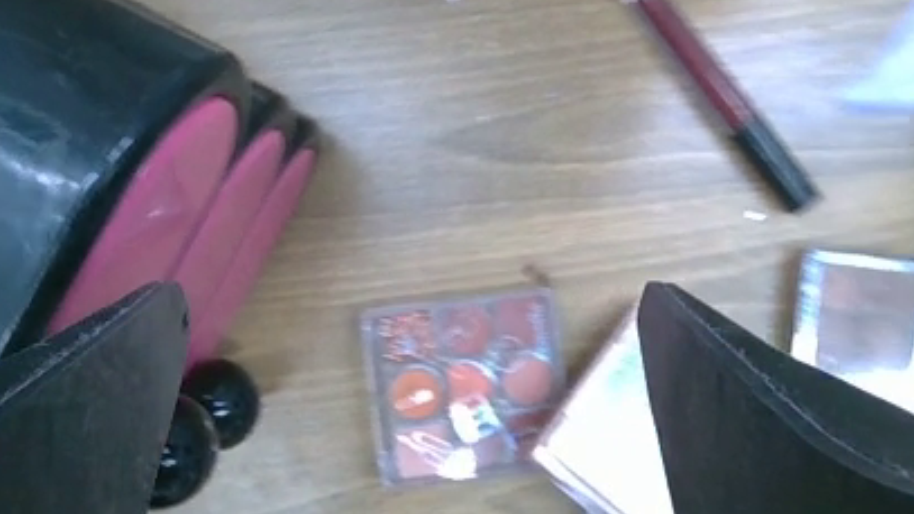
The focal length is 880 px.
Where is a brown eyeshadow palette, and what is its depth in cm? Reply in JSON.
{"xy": [465, 371], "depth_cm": 31.6}
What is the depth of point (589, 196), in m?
0.330
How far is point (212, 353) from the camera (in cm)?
30.5
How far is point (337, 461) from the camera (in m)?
0.325
